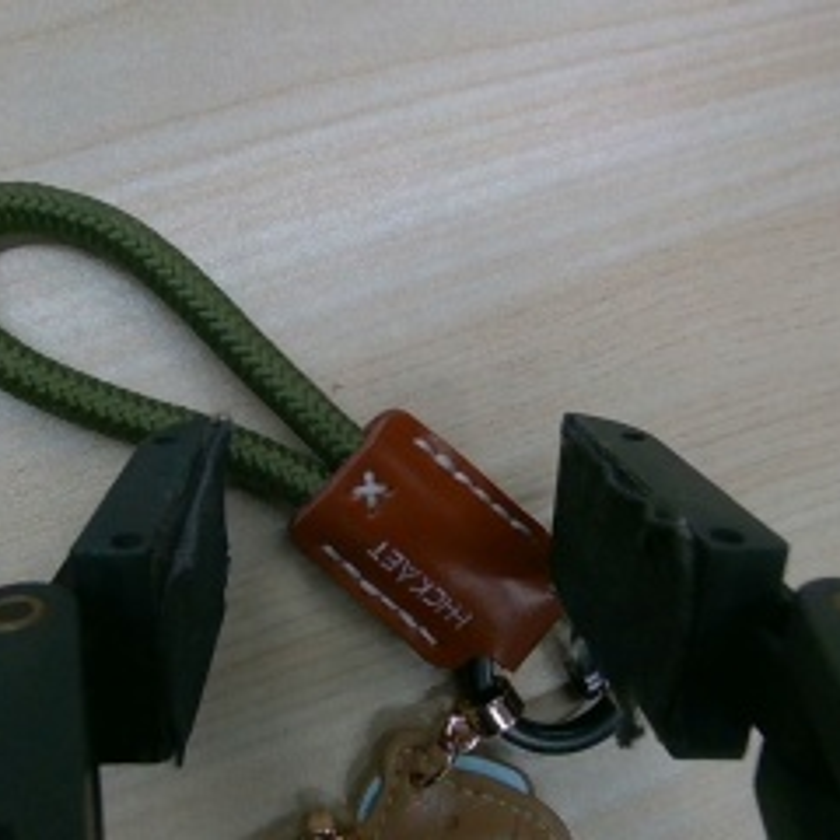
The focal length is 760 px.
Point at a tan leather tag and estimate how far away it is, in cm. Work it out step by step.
Position in the image: (411, 530)
Edge pixels: (342, 470), (538, 639)
Size in pixels = sqrt((538 - 342)^2 + (639 - 470)^2) = 259 px
Actual size: about 3.8 cm
Distance from the camera = focal length * actual size / size in pixels = 760 * 3.8 / 259 = 11.2 cm
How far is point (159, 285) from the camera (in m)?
0.111
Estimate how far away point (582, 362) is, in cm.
12.5
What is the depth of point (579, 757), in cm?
12.2
